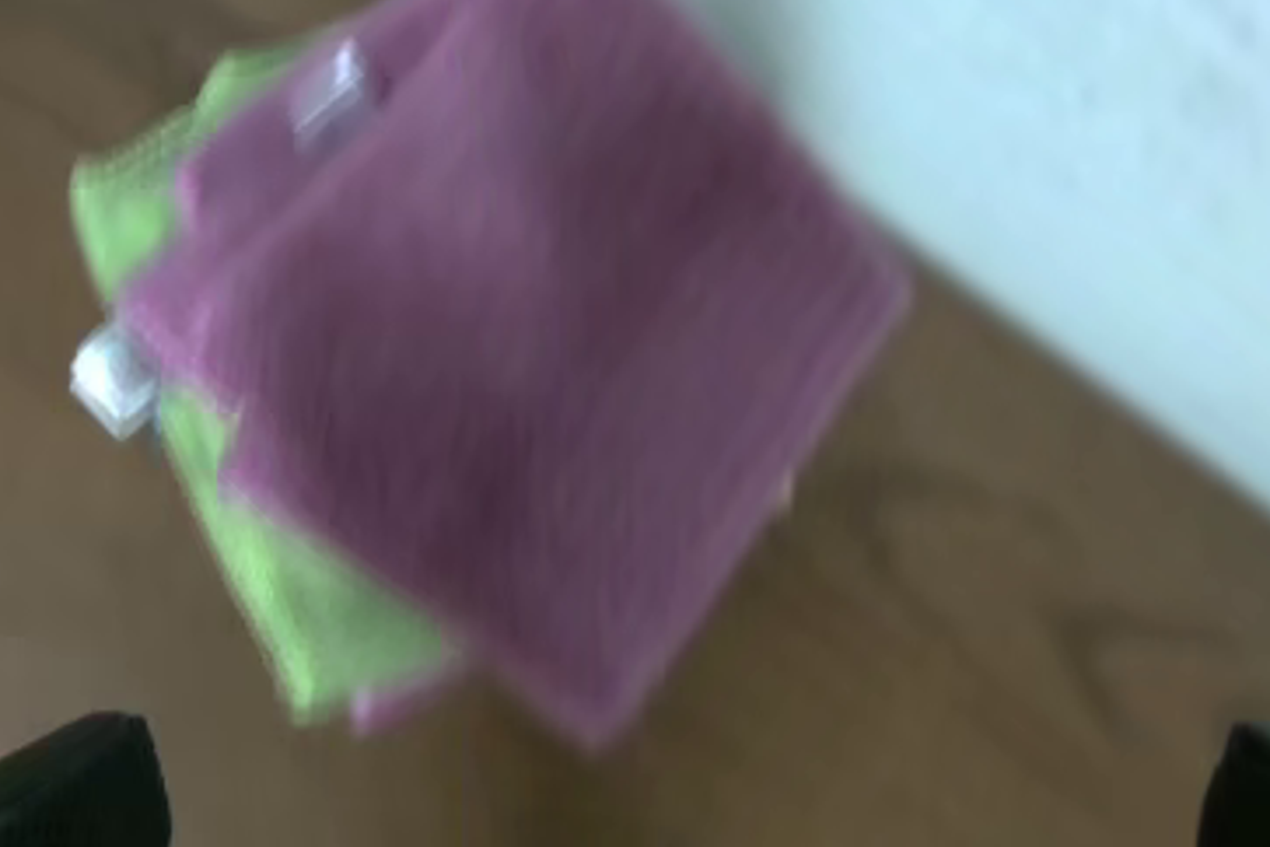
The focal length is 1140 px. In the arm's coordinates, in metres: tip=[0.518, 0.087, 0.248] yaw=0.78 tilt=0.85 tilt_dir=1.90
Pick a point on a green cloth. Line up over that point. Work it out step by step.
Green cloth: at (306, 603)
Where the gripper would land: (249, 722)
Offset right in the picture ~ 0.002 m
Offset up in the picture ~ 0.028 m
Picture right, in the arm's axes = (cos(yaw), sin(yaw)) = (cos(0.78), sin(0.78)) = (0.711, 0.703)
Picture up, in the arm's axes = (-sin(yaw), cos(yaw)) = (-0.703, 0.711)
Move = offset right * picture right + offset up * picture up = 0.002 * (0.711, 0.703) + 0.028 * (-0.703, 0.711) = (-0.018, 0.021) m
Goal = tip + move = (0.518, 0.087) + (-0.018, 0.021) = (0.500, 0.108) m
Distance to move = sqrt((-0.018)**2 + 0.021**2) = 0.028 m
Already lined up (within 0.02 m)? 0.028 >= 0.02, so no
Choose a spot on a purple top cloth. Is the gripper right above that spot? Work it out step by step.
Purple top cloth: at (509, 323)
Where the gripper would land: (249, 722)
Offset right in the picture ~ 0.031 m
Offset up in the picture ~ 0.086 m
Picture right, in the arm's axes = (cos(yaw), sin(yaw)) = (cos(0.78), sin(0.78)) = (0.711, 0.703)
Picture up, in the arm's axes = (-sin(yaw), cos(yaw)) = (-0.703, 0.711)
Move = offset right * picture right + offset up * picture up = 0.031 * (0.711, 0.703) + 0.086 * (-0.703, 0.711) = (-0.038, 0.083) m
Goal = tip + move = (0.518, 0.087) + (-0.038, 0.083) = (0.480, 0.170) m
Distance to move = sqrt((-0.038)**2 + 0.083**2) = 0.091 m
Lined up (within 0.02 m)? 0.091 >= 0.02, so no
